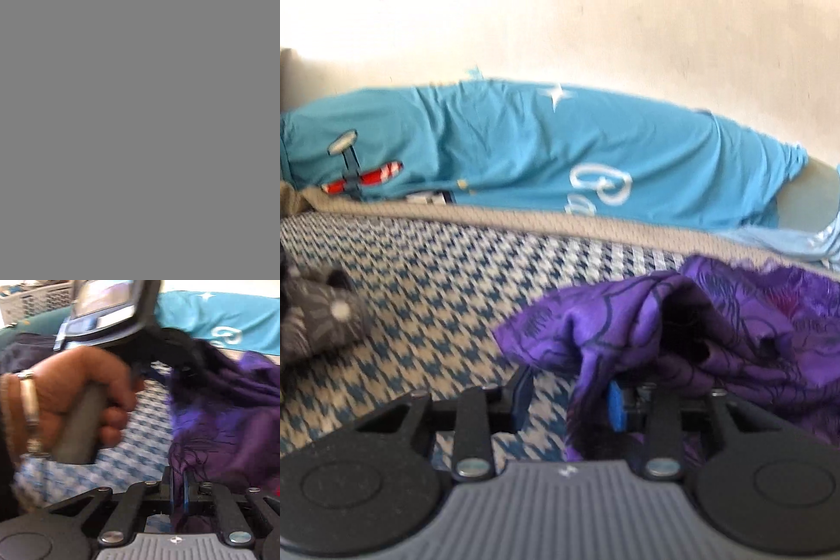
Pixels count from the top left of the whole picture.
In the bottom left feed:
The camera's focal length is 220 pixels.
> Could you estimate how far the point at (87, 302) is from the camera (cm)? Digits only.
18.1
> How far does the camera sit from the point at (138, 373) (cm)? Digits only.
20.5
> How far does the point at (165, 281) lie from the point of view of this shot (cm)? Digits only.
61.7
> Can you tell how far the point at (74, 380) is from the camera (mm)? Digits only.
152
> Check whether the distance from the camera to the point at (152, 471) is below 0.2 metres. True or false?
false
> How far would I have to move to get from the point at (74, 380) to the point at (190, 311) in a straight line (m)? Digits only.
0.503
